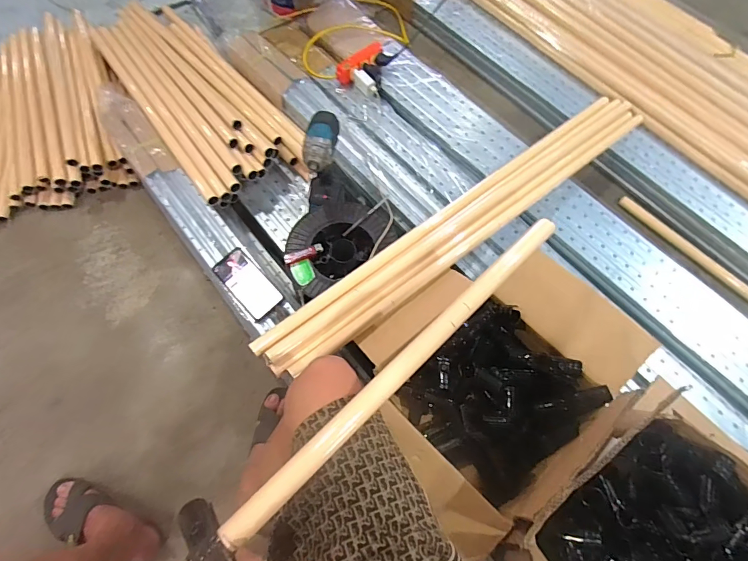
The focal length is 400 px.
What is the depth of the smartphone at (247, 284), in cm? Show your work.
Edge pixels: (223, 257), (271, 311)
Physical size across the line of sight ≈ 15.4 cm
Apparent size = √((271 - 223)² + (311 - 257)²) = 72 px
Depth = focal length × physical size / apparent size = 400 × 15.4 / 72 = 85.6 cm
